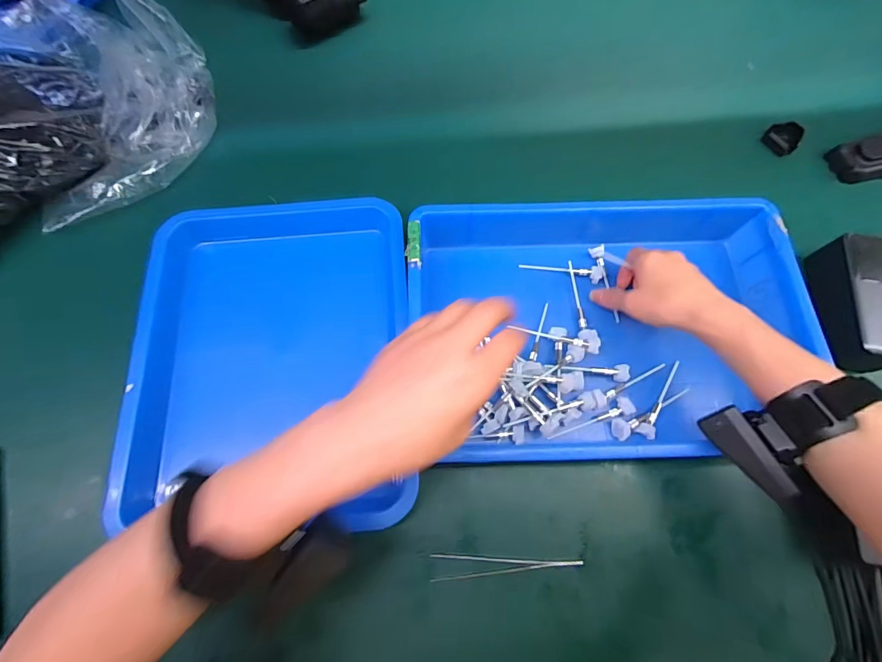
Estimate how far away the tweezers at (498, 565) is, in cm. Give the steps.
Edges: (430, 559), (584, 560)
True size across the view ≈ 13.4 cm
Size in pixels = √((584 − 430)² + (560 − 559)²) = 154 px
Focal length ≈ 410 px
Depth = focal length × true size ÷ size in pixels = 410 × 13.4 ÷ 154 = 35.7 cm
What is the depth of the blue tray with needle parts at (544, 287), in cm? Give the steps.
Edges: (409, 319), (813, 308)
True size across the view ≈ 39.6 cm
Size in pixels = √((813 − 409)² + (319 − 308)²) = 404 px
Depth = focal length × true size ÷ size in pixels = 410 × 39.6 ÷ 404 = 40.2 cm
